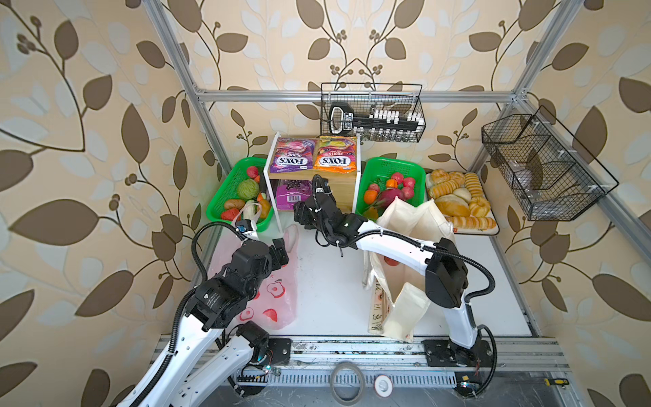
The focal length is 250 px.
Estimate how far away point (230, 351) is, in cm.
60.1
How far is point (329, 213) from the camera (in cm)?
62.8
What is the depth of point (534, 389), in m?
0.695
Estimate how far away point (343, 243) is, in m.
0.610
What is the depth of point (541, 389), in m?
0.700
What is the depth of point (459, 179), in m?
1.153
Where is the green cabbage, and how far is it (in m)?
(248, 189), 1.058 m
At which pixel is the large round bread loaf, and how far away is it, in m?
(451, 204), 1.044 m
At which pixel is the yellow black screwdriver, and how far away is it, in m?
(548, 382), 0.696 m
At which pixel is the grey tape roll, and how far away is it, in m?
(361, 390), 0.659 m
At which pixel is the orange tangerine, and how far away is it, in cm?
(371, 195), 107.5 cm
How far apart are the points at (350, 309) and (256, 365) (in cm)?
32.2
